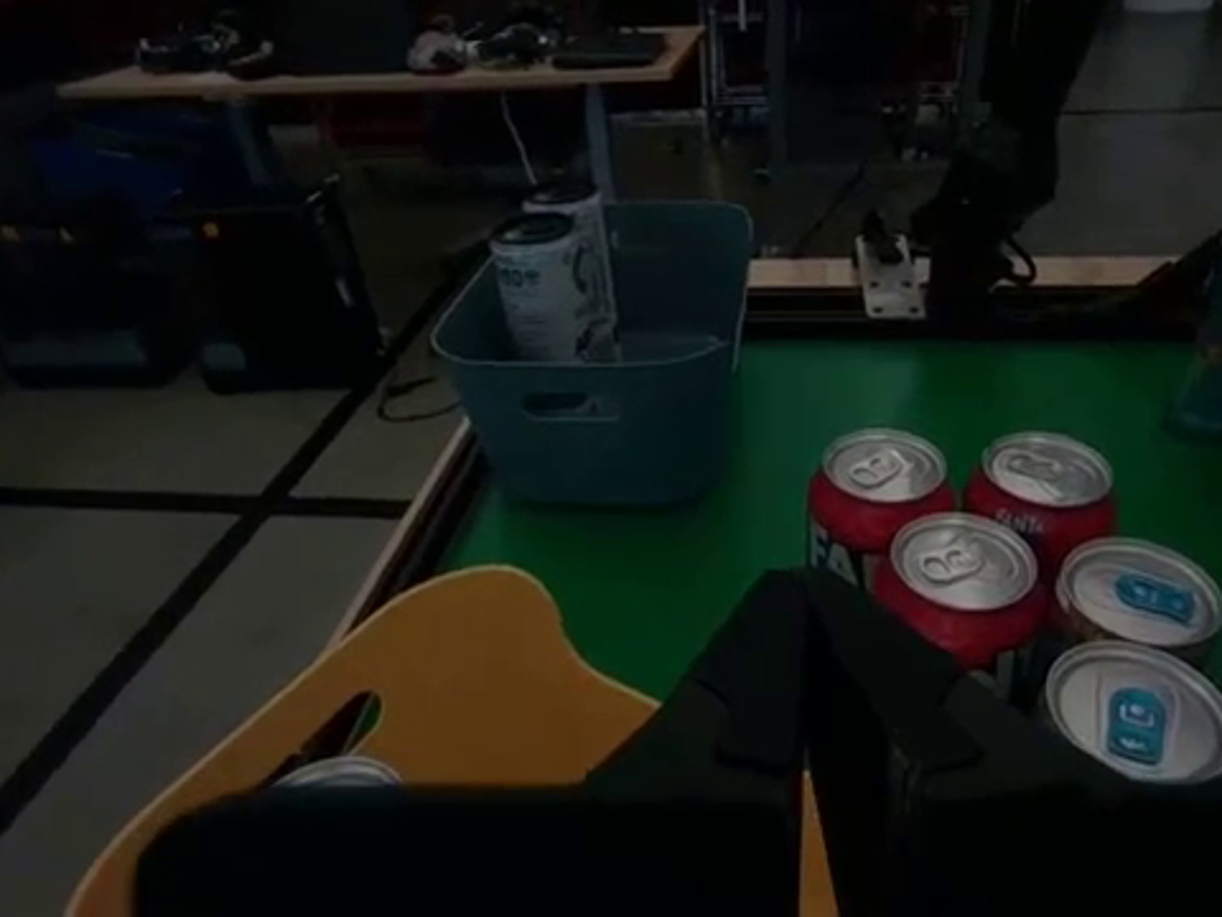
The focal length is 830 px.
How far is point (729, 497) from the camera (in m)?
0.551
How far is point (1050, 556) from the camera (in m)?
0.334
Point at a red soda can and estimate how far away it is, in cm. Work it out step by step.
Position in the image: (958, 587)
Edges: (902, 533), (1036, 635)
Span in pixels = sqrt((1036 - 902)**2 + (635 - 533)**2) = 168 px
Physical span ~ 6.1 cm
Depth = focal length * physical span / span in pixels = 830 * 6.1 / 168 = 30.1 cm
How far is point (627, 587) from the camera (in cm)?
48.7
